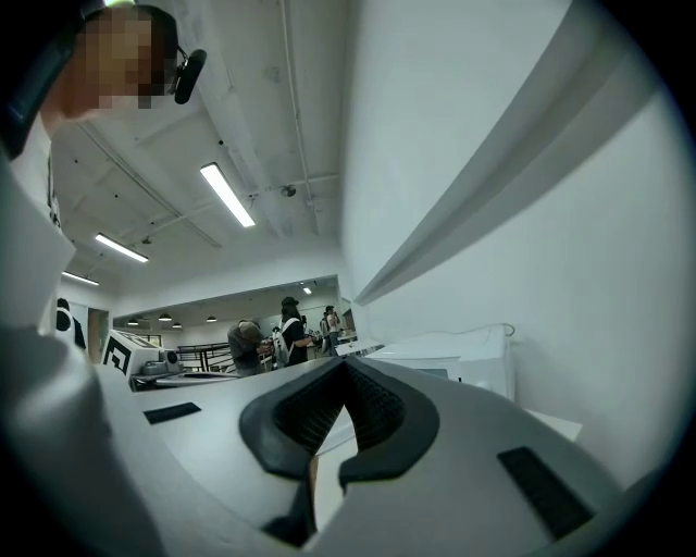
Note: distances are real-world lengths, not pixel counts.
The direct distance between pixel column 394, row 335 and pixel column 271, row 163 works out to 9.0 feet.
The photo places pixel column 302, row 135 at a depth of 4.8 feet.
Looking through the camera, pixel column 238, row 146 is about 4.7 feet away.
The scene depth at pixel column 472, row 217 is 1.7 feet.
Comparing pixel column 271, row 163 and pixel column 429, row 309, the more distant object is pixel column 271, row 163.
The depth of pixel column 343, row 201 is 7.4 feet.
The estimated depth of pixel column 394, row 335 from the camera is 5.6 feet.
